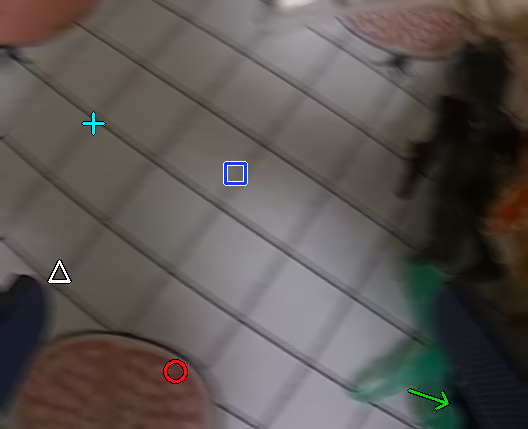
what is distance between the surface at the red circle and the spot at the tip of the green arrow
about 3.9 inches

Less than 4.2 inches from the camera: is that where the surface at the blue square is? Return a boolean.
false

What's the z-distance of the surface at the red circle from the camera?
about 5.8 inches

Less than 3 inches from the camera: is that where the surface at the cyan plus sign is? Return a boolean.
false

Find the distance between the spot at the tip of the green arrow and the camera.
about 5.8 inches

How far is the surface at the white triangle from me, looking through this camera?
about 5.9 inches

